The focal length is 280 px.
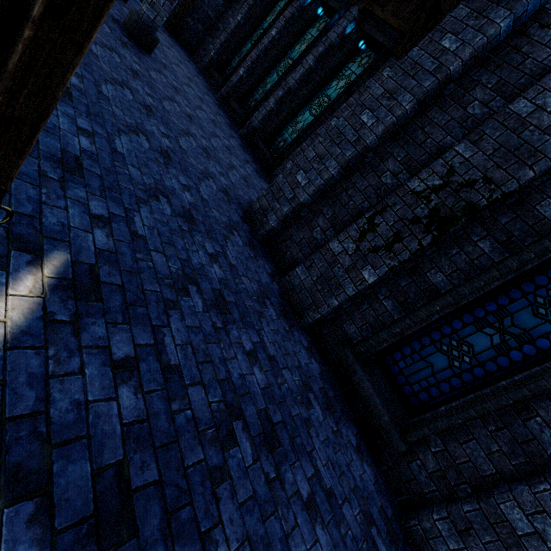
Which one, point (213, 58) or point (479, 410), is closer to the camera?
point (479, 410)

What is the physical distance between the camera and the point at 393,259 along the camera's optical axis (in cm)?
412

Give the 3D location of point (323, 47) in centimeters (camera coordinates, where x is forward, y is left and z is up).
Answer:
(984, -171, 814)

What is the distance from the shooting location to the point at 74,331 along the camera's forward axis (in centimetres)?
188

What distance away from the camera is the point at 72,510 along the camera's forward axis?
4.50 ft

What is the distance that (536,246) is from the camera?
327 centimetres

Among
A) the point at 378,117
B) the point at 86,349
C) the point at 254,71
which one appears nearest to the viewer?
the point at 86,349

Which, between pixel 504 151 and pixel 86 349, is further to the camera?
pixel 504 151

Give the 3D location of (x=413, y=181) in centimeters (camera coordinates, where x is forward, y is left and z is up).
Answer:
(417, -209, 143)

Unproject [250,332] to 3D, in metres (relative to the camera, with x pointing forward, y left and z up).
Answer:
(3.48, 0.32, -0.72)

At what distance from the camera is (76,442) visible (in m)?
1.53

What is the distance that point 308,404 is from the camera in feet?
11.6

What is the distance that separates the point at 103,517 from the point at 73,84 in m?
4.90

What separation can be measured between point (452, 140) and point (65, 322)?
17.5ft

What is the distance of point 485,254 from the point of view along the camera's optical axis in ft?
12.3

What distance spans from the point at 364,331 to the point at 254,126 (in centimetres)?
990

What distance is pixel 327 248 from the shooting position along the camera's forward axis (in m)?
4.75

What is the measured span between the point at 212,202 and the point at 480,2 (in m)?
5.12

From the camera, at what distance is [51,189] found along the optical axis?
2.44m

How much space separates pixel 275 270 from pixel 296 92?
28.3 ft

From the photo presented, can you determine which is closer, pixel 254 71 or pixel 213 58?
pixel 254 71

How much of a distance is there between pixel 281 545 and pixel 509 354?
146 inches

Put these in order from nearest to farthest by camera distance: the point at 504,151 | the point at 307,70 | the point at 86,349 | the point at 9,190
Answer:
the point at 86,349 → the point at 9,190 → the point at 504,151 → the point at 307,70
